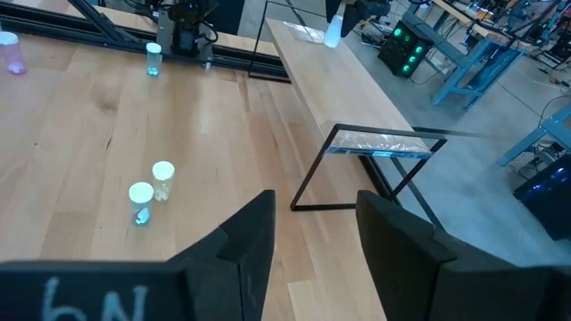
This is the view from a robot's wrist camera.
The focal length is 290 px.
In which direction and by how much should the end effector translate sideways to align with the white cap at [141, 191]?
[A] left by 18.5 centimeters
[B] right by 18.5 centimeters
A
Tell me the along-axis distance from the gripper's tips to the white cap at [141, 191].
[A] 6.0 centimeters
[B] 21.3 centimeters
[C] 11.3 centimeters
B
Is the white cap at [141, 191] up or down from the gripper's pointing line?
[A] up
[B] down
B
